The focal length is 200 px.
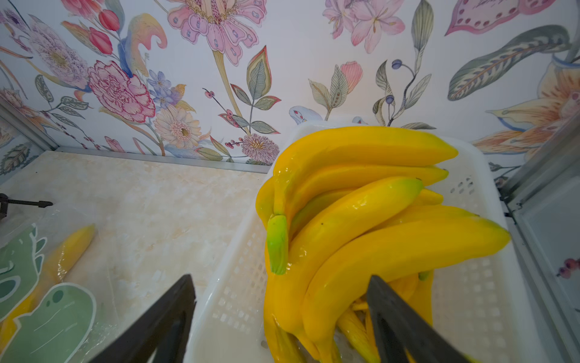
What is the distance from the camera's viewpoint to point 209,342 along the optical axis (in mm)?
192

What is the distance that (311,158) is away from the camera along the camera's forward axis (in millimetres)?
216

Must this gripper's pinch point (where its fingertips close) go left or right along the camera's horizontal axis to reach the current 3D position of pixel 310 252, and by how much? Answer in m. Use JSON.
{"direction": "right", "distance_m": 0.025}

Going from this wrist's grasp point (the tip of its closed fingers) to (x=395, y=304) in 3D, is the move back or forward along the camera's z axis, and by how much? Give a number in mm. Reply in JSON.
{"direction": "back", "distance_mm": 21}

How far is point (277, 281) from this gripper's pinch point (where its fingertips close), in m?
0.122

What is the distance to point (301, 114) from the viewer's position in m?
0.359

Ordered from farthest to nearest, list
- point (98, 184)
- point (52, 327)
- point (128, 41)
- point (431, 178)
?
point (98, 184), point (128, 41), point (52, 327), point (431, 178)

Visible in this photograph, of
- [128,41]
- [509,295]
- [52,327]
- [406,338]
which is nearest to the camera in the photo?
[406,338]

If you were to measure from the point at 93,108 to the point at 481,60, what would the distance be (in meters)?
0.737

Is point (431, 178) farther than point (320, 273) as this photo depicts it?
Yes

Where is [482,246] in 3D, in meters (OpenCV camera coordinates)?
(0.152, 0.051, 0.154)

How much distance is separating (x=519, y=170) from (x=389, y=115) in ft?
0.767

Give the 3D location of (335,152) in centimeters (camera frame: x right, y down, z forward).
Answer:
(5.6, -2.1, 21.8)

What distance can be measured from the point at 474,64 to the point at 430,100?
5.6 cm

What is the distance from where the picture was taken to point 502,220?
0.207m

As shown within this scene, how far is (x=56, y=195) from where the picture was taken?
0.503 meters

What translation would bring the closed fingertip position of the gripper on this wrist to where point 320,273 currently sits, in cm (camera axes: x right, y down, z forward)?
(3.4, 3.5, 9.2)

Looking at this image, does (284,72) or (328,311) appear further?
(284,72)

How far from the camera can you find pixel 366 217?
0.189 meters

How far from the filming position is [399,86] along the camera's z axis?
0.952 ft

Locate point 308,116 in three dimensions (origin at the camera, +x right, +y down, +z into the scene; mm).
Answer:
(45, -94, 359)

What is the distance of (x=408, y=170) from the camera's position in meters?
0.220

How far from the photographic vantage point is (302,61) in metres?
0.298

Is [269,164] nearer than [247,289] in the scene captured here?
No

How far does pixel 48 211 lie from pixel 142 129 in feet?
0.909

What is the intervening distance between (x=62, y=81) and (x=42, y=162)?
1.037ft

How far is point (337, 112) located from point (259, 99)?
0.137m
